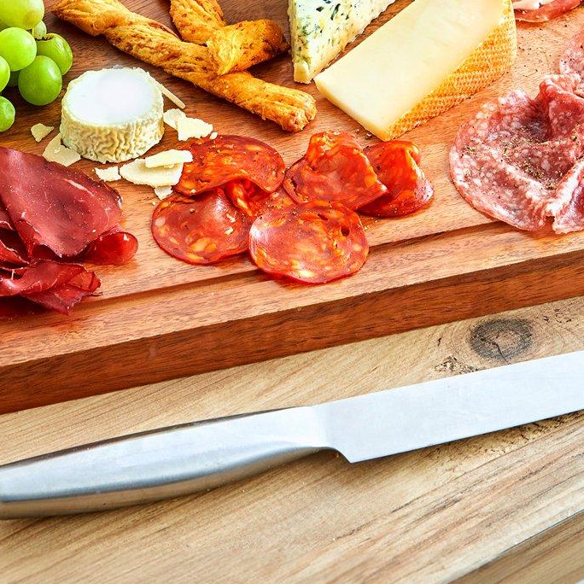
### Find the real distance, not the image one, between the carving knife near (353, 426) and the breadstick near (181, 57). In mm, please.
Around 211 millimeters.

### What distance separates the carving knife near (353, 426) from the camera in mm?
Around 964 millimeters.

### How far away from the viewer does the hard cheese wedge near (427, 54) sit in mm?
Around 1096 millimeters.

